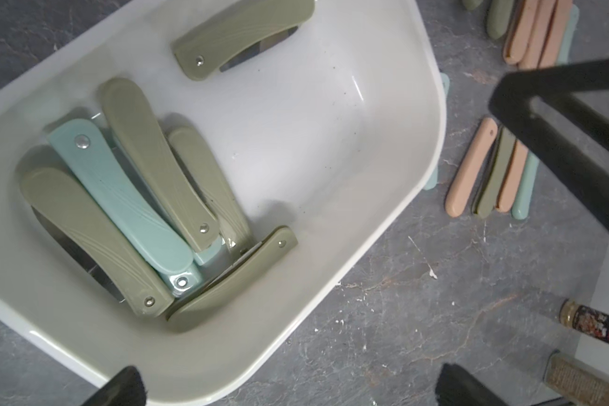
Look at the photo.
Operator: Relative to my fingertips, how far to the side is the lone green knife at (242, 30) in centimeters?
Robot: left 2.8
Operator: In the direction the fingers point, how far is the lone green knife at (242, 30) ahead of the jaws in centimeters?
Robot: 15.5
Operator: The lone green knife at (242, 30): how far above or below the gripper axis, as the wrist camera sees it in centimeters?
Robot: up 8.9
